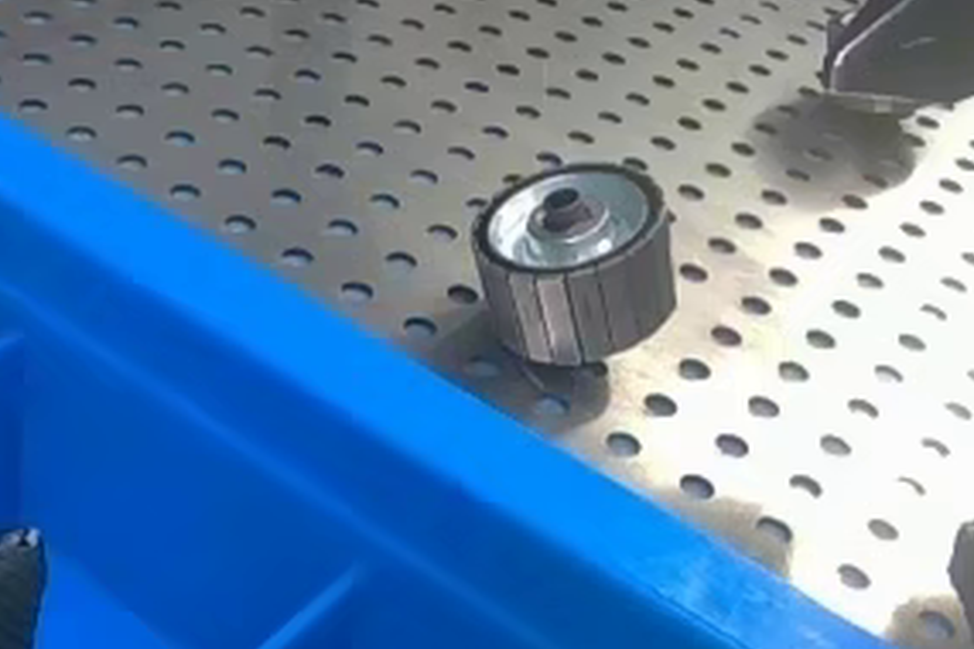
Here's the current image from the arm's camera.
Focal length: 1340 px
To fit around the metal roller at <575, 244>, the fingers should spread 3.4 centimetres.
